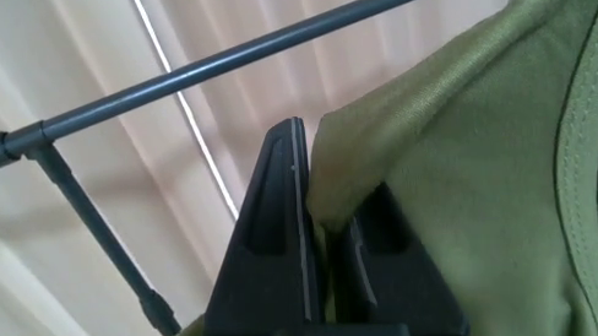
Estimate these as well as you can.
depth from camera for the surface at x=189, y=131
27.6 in.
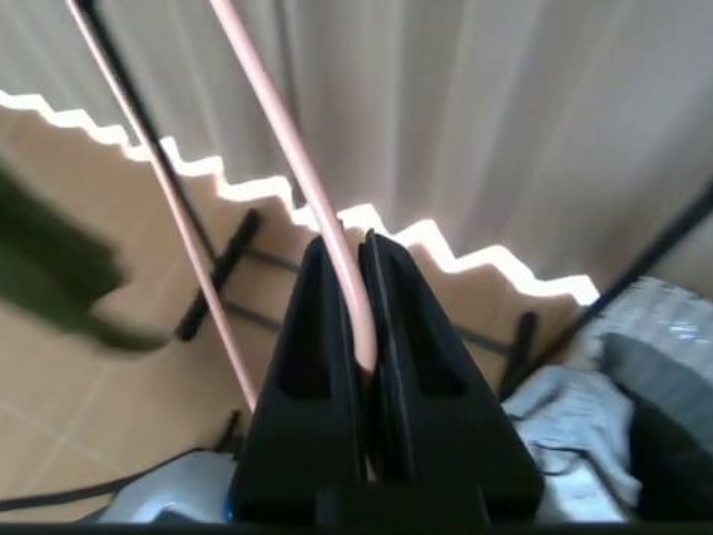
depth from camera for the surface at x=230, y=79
36.1 in.
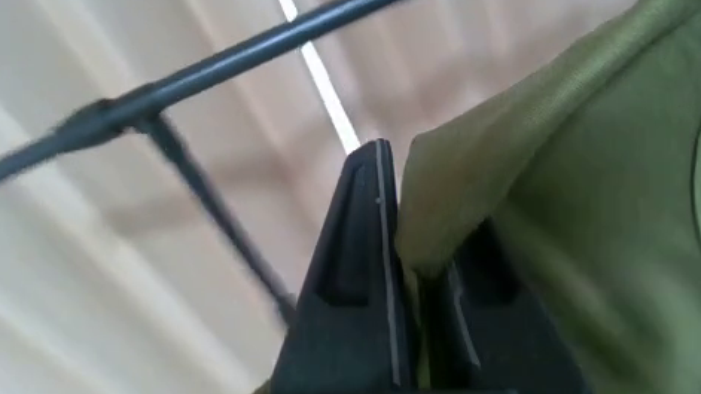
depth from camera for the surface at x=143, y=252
30.5 in.
